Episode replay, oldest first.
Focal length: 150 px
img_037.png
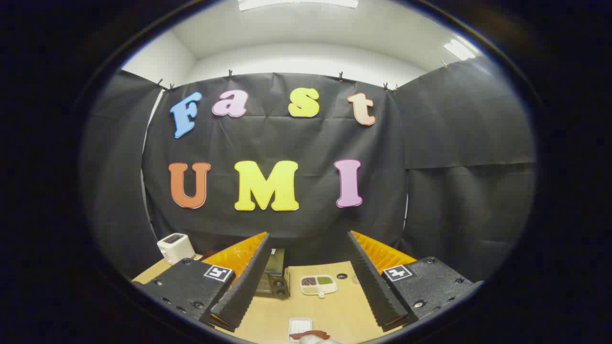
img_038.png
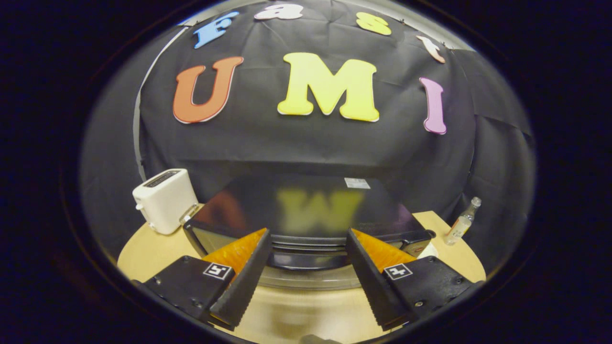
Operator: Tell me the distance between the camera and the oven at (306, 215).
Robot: About 7.8in
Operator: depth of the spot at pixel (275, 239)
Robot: About 5.9in
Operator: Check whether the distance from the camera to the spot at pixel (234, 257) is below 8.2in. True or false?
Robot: True
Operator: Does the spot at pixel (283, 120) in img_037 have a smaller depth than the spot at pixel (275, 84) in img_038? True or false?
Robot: False
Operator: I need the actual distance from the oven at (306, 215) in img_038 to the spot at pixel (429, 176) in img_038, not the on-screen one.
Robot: About 26.4in
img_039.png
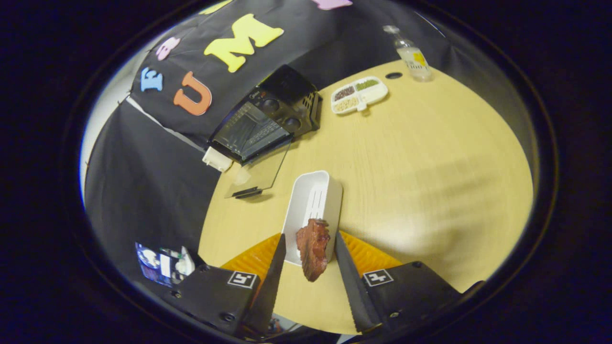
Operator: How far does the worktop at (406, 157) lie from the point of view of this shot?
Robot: About 8.1in
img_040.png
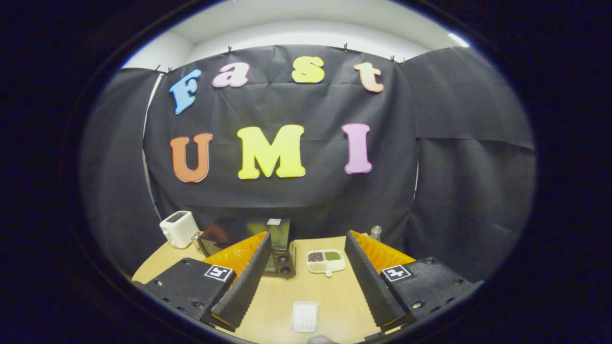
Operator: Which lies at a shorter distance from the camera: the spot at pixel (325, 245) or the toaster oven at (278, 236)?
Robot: The toaster oven at (278, 236)
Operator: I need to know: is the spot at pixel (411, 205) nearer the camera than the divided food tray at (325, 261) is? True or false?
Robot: False
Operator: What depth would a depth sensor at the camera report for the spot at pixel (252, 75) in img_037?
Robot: About 31.9in
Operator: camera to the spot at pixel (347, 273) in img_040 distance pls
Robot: About 18.7in
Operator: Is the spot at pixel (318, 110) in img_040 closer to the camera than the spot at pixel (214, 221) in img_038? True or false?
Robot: False
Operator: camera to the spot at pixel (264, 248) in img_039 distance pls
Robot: About 4.3in
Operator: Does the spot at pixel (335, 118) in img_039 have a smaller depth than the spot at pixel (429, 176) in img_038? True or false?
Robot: True
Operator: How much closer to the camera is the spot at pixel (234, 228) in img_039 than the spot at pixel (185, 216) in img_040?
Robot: 7.4in
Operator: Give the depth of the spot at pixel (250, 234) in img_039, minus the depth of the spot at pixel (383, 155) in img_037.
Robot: -22.6in
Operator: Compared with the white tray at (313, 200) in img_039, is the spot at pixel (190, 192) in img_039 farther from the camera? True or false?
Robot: True
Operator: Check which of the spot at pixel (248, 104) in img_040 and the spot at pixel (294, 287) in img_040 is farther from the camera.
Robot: The spot at pixel (248, 104) in img_040
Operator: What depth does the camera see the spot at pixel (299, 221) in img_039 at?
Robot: About 9.5in
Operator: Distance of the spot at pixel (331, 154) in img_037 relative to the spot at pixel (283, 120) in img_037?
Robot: About 14.3in
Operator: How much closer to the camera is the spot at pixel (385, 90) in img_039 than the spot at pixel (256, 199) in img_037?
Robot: 20.0in
